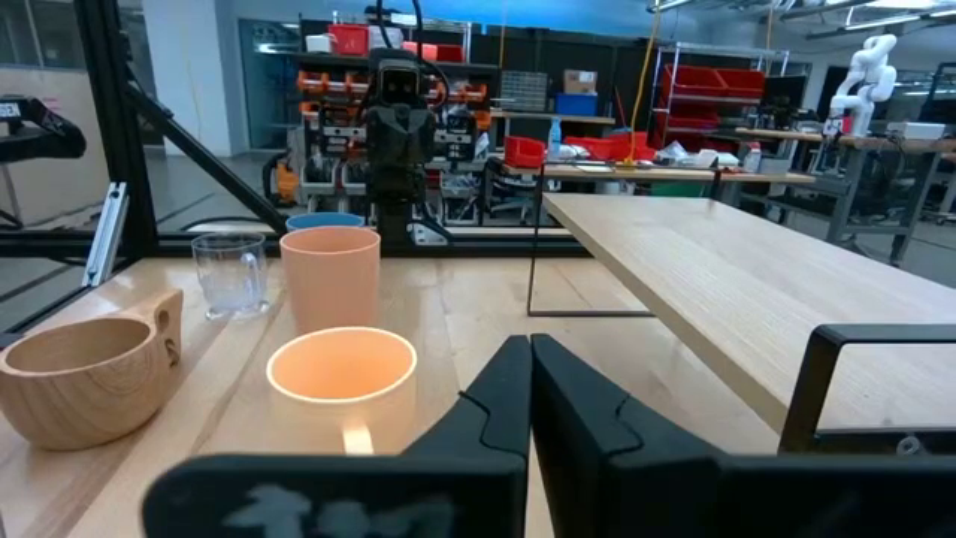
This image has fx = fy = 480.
Q1. check: width of the mug at [339, 372] < 3 cm? Yes or no?
A1. No.

Q2. Work out how far the mug at [339, 372] is from the camera's viewpoint. Use cm.
A2. Close to 32.1 cm.

Q3. What distance is the wooden cup at [87, 371] from the camera at (cm)?
A3. That's 30.7 cm.

